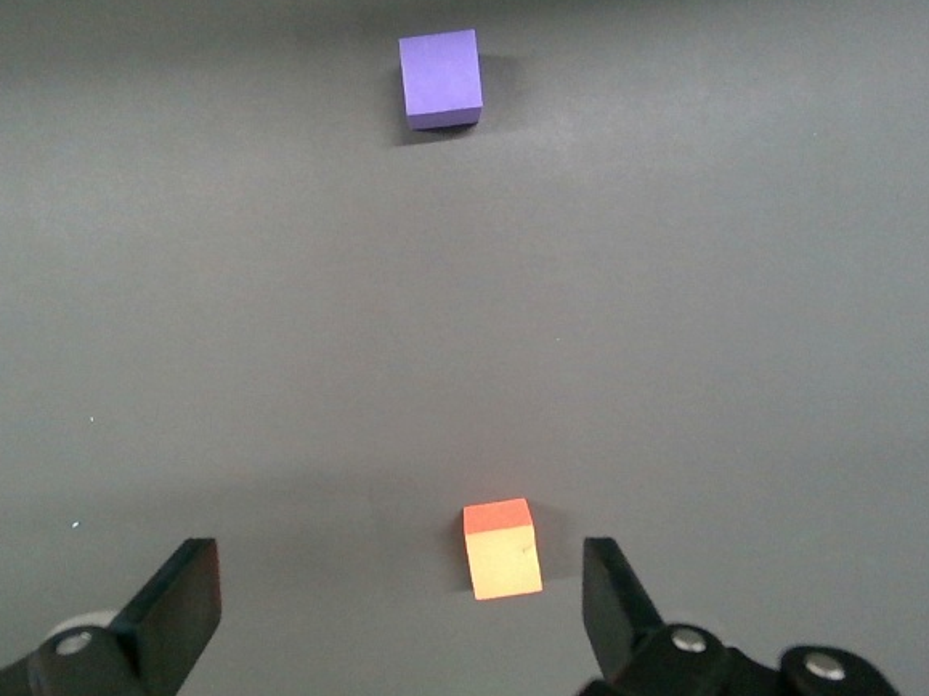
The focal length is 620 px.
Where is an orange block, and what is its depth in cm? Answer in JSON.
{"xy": [498, 530], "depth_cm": 54.9}
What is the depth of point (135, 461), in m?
0.606
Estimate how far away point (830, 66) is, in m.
0.535
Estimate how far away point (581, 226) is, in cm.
56.1
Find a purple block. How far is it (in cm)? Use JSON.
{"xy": [437, 61], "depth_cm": 48.8}
